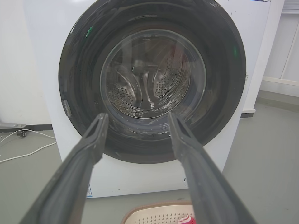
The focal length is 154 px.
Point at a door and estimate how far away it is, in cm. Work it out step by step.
Pixel: (79, 62)
Edges: (58, 82), (244, 82)
Apparent size = 244 - 58 = 186 px
Actual size ≈ 48.2 cm
Depth = focal length · actual size / apparent size = 154 · 48.2 / 186 = 39.9 cm
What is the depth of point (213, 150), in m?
0.565
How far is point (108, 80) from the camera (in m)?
0.440
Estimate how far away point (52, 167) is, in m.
0.808
